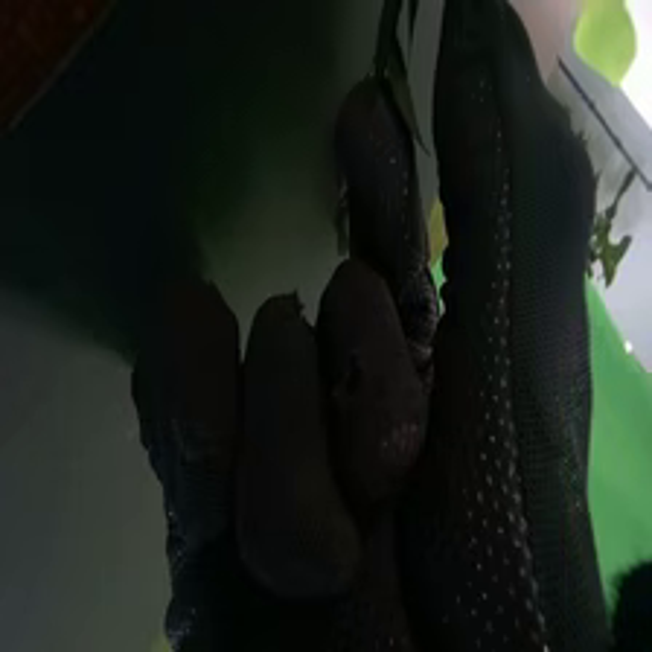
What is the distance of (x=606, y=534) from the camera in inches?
40.40

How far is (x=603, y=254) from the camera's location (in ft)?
7.465

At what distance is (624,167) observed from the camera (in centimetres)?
213.9

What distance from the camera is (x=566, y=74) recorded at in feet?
7.173

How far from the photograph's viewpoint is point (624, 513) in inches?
40.91

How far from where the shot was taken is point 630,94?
204.5 cm

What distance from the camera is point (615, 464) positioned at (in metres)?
1.070

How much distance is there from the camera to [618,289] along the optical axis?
222.6cm

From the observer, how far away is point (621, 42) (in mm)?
2063
